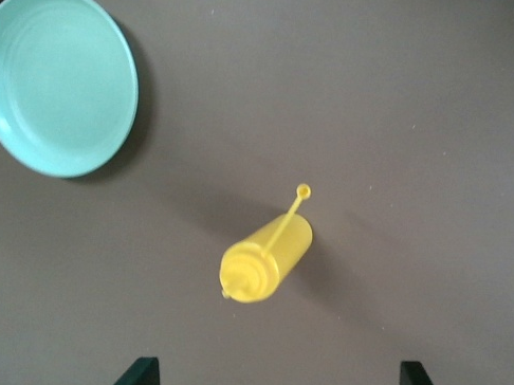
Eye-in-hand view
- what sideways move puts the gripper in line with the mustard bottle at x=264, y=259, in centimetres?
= 2.2 to the left
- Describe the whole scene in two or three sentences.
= A yellow squeeze bottle with an attached cap strap is near the middle of a plain grey-brown surface. A round turquoise dish is partly in view at the top left. Two dark gripper tips show at the bottom edge.
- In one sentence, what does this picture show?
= It shows a view from above of a yellow squeeze bottle and part of a round turquoise dish on a grey-brown surface, with the dark tips of a gripper at the bottom edge.
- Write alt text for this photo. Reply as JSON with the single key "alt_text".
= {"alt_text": "A yellow squeeze bottle and a turquoise plate on a plain grey-brown surface, seen from above."}
